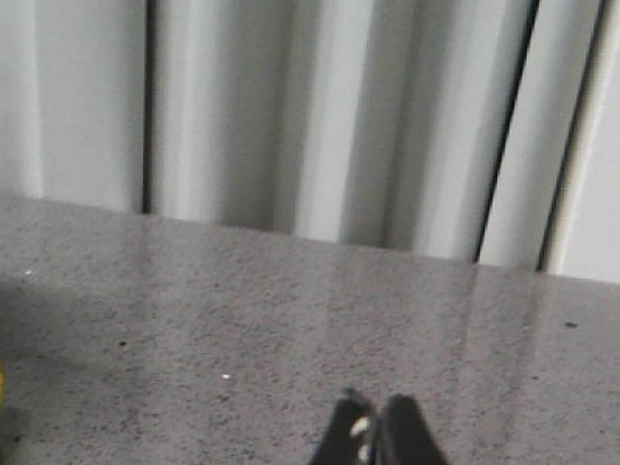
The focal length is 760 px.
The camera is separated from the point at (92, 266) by 22 in.
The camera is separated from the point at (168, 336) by 18 in.
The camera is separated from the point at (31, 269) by 21 in.
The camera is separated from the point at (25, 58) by 25 in.
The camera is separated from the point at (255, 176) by 27 in.
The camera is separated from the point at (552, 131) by 24 in.
